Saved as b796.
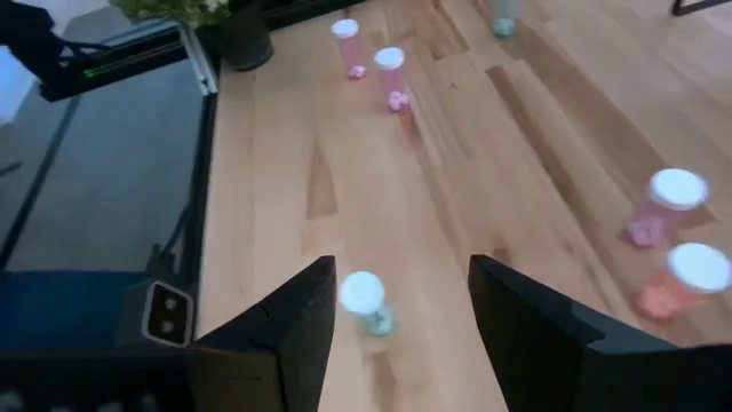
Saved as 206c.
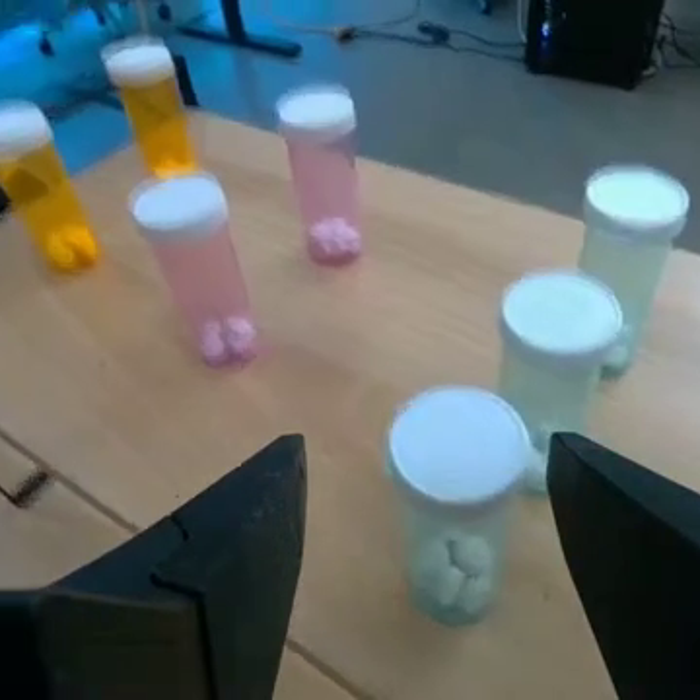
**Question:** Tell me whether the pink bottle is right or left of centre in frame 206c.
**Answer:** left

